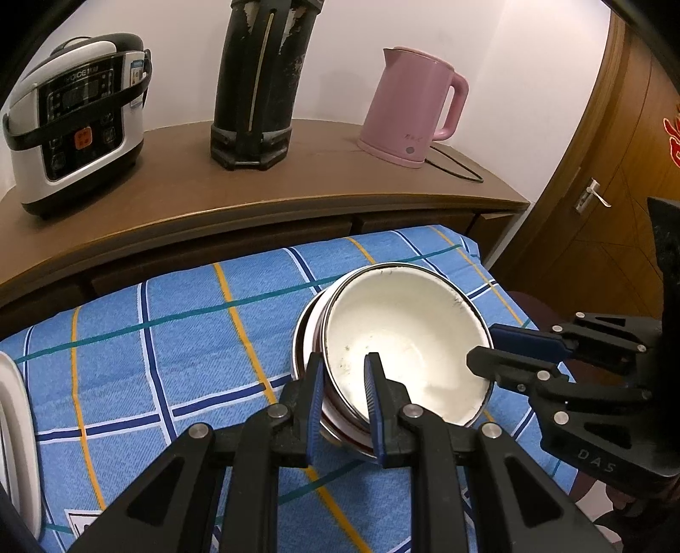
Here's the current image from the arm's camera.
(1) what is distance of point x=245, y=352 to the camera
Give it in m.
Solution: 0.186 m
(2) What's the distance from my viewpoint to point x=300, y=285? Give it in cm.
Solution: 24.5 cm
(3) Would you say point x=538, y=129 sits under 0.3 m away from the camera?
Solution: no
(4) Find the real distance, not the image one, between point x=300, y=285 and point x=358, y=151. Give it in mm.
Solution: 327 mm
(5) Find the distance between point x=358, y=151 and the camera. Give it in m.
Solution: 0.436 m
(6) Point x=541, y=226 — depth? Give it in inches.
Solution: 25.7 in
